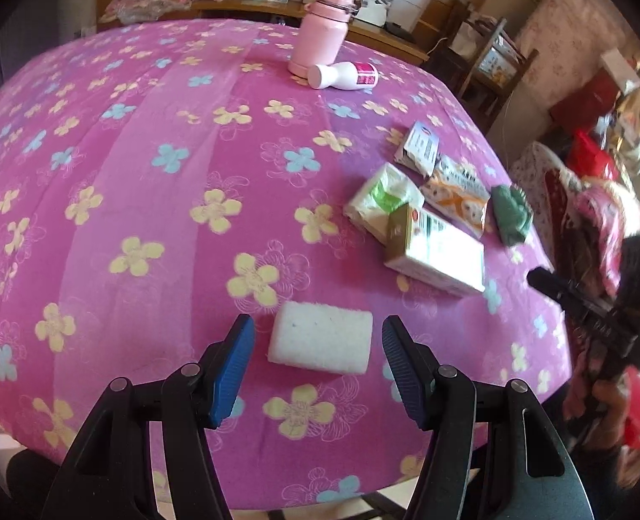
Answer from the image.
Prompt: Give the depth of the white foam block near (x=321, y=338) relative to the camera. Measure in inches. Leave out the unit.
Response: 5.6

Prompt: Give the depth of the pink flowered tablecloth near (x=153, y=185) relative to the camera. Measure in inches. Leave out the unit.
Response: 7.2

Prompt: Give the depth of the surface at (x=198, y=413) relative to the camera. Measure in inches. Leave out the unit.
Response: 2.4

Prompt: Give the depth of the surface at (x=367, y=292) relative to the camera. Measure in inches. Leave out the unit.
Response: 7.9

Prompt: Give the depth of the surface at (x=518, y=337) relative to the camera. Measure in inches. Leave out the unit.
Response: 9.3

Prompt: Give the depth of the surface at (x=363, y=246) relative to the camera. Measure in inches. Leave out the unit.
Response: 8.6

